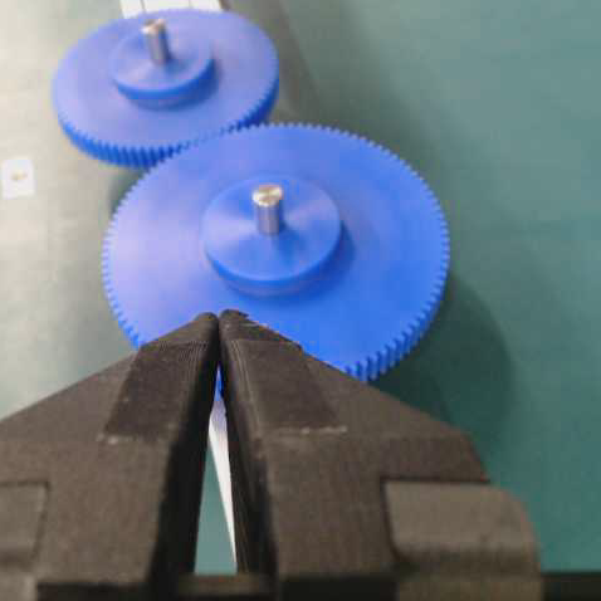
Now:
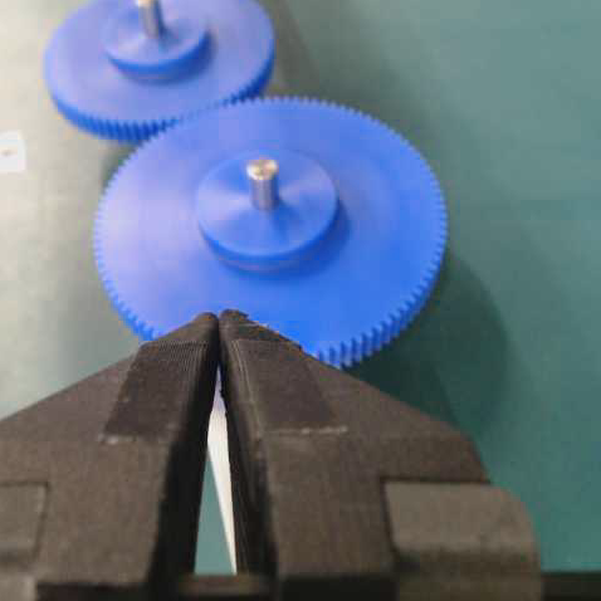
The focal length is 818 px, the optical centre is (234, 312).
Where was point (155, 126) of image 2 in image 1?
[162, 152]
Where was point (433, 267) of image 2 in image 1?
[436, 291]
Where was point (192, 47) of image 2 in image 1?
[199, 74]
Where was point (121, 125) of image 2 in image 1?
[128, 150]
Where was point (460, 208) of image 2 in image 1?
[463, 231]
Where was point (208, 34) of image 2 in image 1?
[213, 61]
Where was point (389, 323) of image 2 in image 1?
[393, 347]
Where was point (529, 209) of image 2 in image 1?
[531, 232]
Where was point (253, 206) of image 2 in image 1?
[258, 232]
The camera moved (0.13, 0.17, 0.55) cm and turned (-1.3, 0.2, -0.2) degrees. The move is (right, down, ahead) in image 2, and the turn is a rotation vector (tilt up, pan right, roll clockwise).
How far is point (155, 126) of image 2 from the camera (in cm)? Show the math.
Same point in image 1: (162, 152)
Lens distortion: small
With the camera's turn undone = (162, 152) rotated by (1.3, -0.2, 0.2) degrees = (159, 132)
Parallax in y = 132 − 126 = 6 px, too small to triangulate
Estimated depth ≈ 38.8 cm
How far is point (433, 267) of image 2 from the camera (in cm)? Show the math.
Same point in image 1: (436, 291)
Lens distortion: small
With the camera's turn undone = (436, 291) rotated by (1.3, -0.2, 0.2) degrees = (433, 273)
Parallax in y = 273 − 267 = 6 px, too small to triangulate
Estimated depth ≈ 32.1 cm
